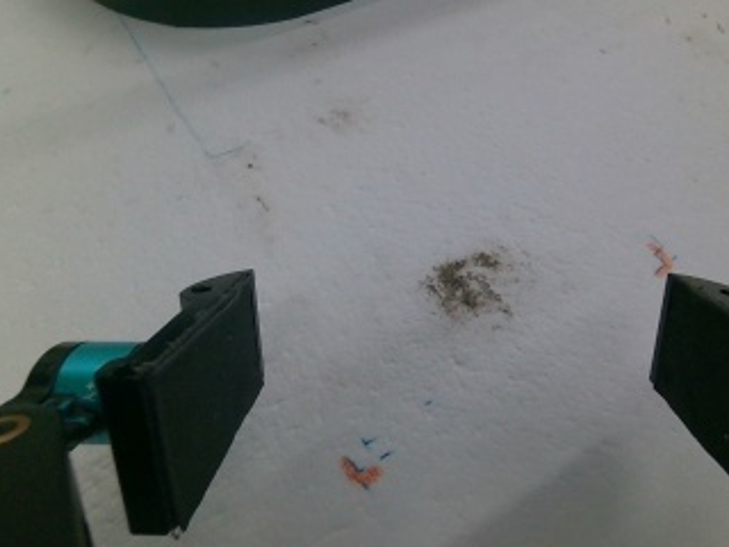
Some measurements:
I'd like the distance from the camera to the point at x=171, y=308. approximately 5.2 in
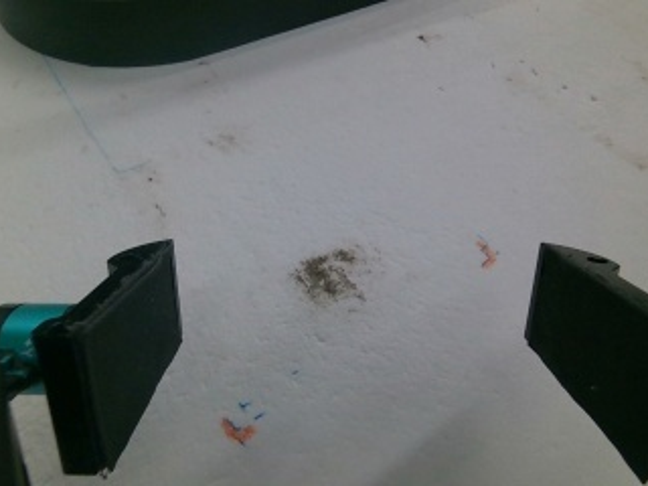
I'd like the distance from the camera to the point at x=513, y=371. approximately 5.1 in
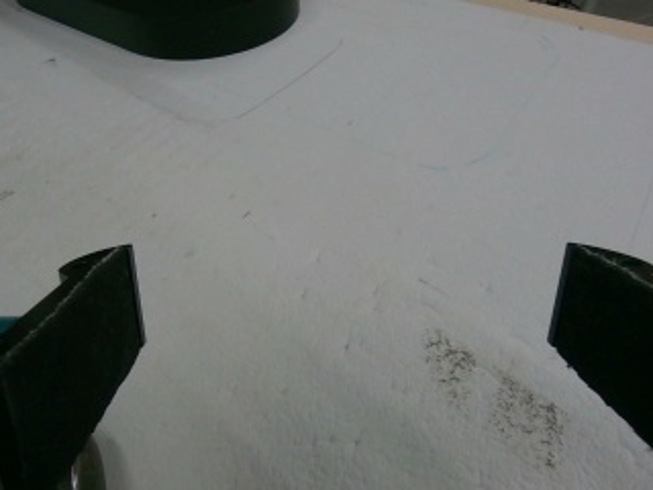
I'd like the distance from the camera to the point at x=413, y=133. approximately 9.7 in
